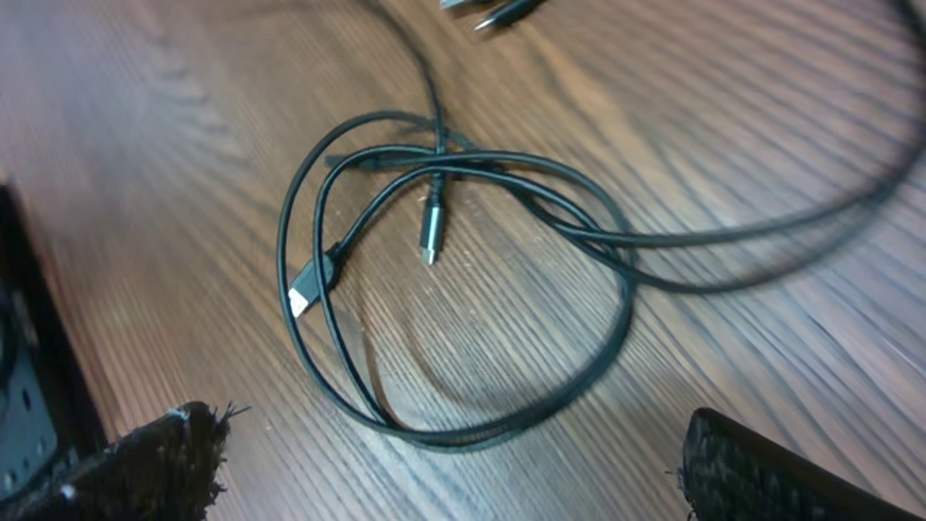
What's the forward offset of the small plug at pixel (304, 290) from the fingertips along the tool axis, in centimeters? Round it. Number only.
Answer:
15
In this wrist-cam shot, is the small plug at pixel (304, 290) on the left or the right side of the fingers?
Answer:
left
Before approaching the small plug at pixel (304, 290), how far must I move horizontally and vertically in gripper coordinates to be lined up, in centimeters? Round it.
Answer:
left 8, down 5
